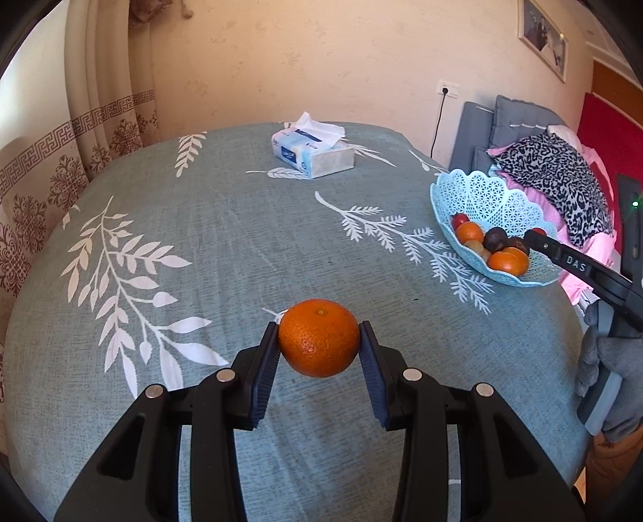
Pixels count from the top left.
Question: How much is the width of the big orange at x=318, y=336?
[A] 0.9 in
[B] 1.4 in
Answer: [B]

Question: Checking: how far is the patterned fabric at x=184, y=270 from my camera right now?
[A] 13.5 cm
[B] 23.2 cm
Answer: [B]

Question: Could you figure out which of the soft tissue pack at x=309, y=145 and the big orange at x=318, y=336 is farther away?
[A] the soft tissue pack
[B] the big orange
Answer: [A]

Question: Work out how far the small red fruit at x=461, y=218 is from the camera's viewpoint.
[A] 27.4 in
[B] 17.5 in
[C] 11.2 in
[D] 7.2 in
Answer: [C]

